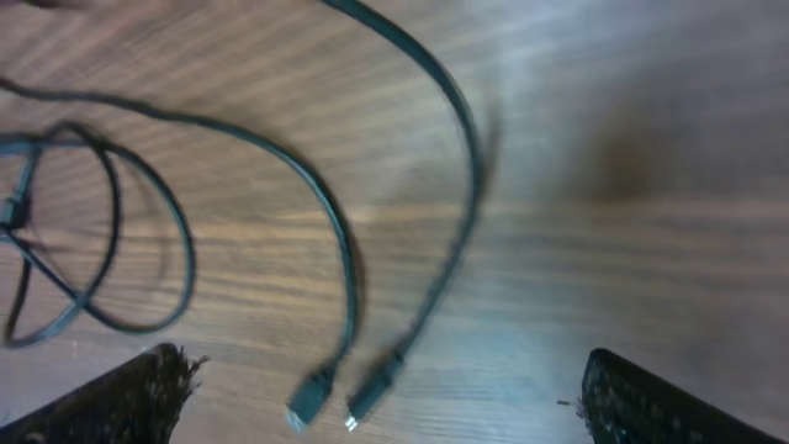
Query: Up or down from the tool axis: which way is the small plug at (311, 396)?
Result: down
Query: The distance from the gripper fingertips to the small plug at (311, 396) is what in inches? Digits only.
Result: 5.1
